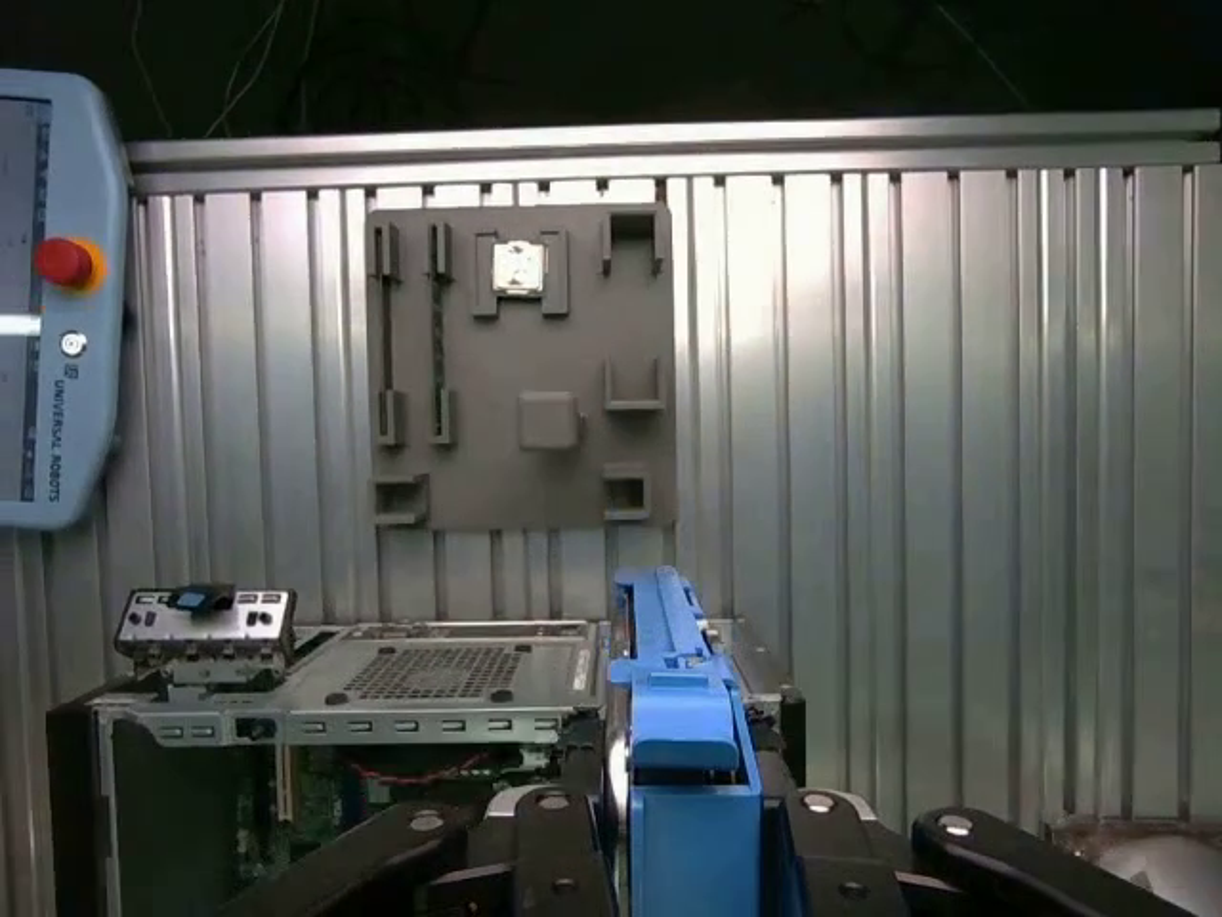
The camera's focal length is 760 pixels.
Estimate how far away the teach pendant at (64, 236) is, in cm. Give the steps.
Actual span ≈ 28.9 cm
Opposite edges: (64, 73), (64, 528)
Span in the image = 528 − 73 = 455 px
Depth = focal length × actual span ÷ span in the image = 760 × 28.9 ÷ 455 = 48.3 cm
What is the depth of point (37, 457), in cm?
48.4
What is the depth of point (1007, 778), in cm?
52.1
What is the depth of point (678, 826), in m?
0.118
